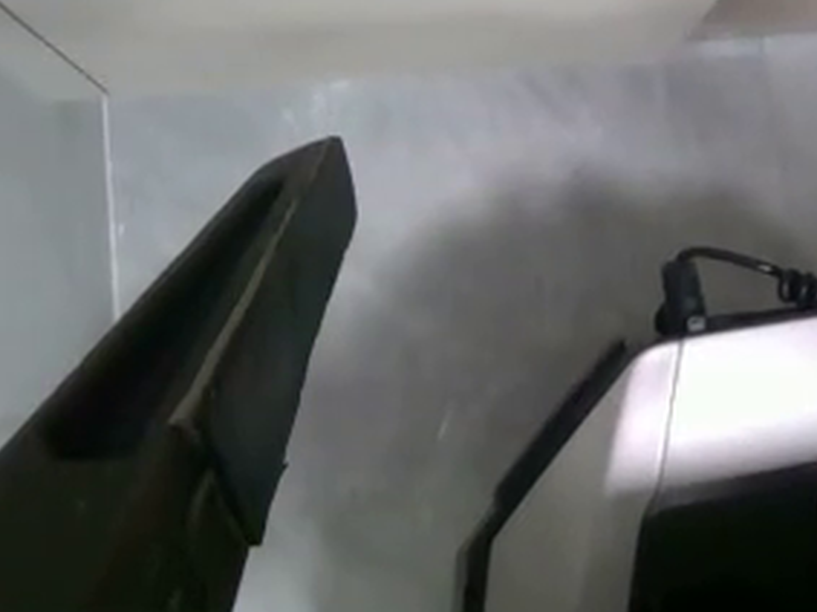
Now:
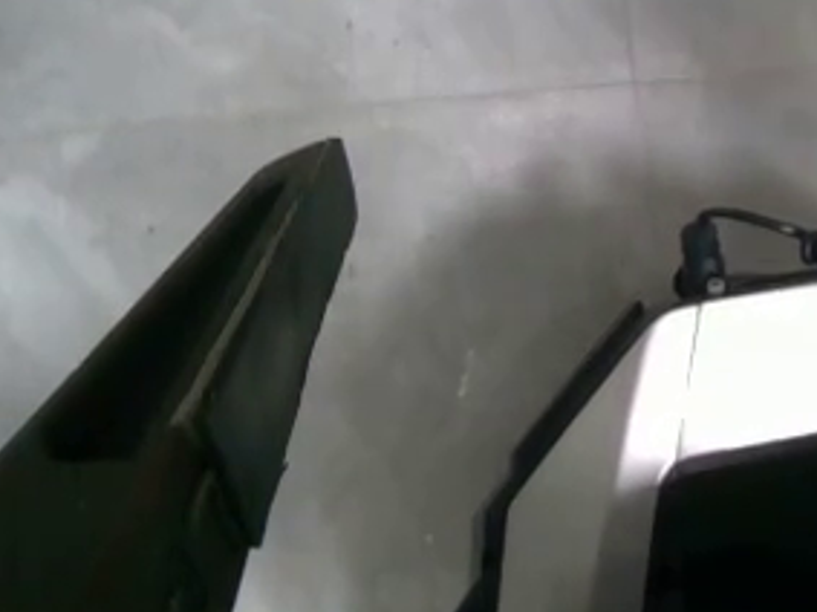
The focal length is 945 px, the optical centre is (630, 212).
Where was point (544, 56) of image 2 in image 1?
hidden
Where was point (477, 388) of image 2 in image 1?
out of view
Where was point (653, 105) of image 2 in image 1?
out of view
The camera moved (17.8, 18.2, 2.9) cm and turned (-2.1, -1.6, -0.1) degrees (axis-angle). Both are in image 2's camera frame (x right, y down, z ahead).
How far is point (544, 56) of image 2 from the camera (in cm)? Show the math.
Same point in image 1: hidden, so can't triangulate
Depth by eye ~ 80.8 cm
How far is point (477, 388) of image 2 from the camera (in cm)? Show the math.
Same point in image 1: out of view, so can't triangulate
Depth by eye ~ 76.6 cm
